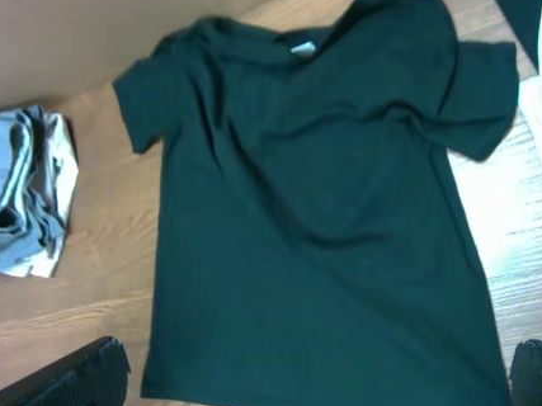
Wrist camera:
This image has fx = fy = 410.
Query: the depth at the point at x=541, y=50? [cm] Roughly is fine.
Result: About 41 centimetres.
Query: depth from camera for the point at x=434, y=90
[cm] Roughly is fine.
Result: 45 centimetres.
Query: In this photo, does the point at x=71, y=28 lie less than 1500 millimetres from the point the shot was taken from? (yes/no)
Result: yes
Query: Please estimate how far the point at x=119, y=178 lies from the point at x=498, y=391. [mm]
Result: About 617 millimetres, straight-line.
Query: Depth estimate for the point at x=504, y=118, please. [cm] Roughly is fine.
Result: The camera is 42 centimetres from the point at x=504, y=118.
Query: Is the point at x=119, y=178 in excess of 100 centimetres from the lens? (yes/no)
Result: no
